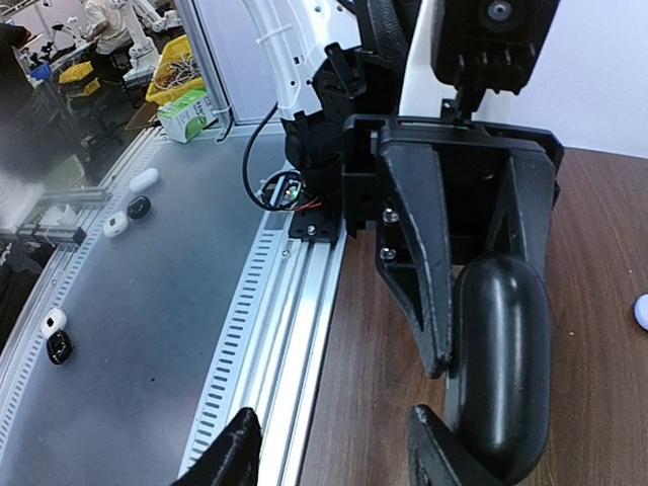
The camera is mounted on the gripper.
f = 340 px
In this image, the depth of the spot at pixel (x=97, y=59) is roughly 242.7 cm.
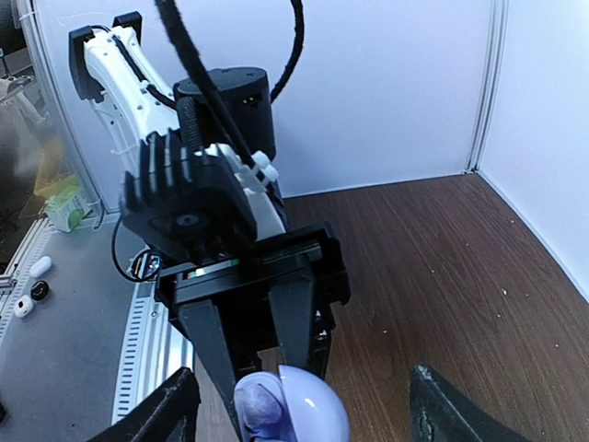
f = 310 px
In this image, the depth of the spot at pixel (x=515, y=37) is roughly 50.6 cm.
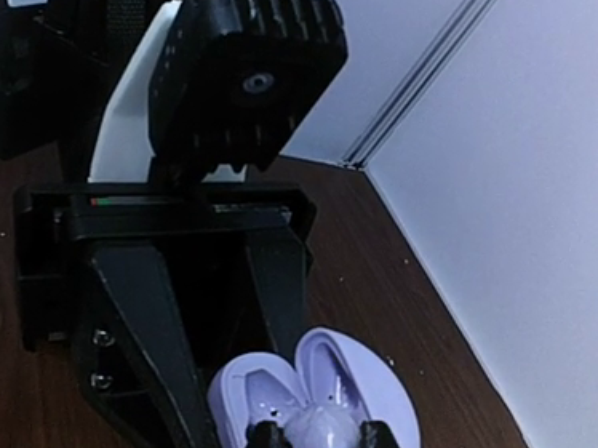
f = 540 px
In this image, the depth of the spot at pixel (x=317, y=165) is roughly 86.6 cm.
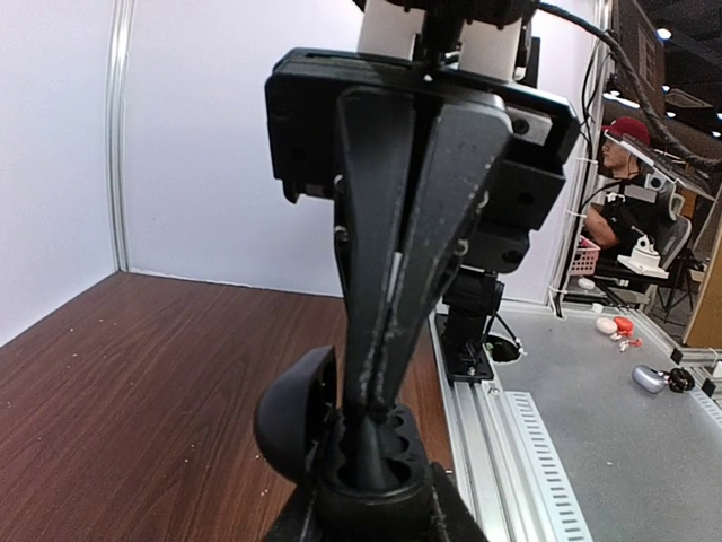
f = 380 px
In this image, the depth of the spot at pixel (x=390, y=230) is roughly 8.0 cm.
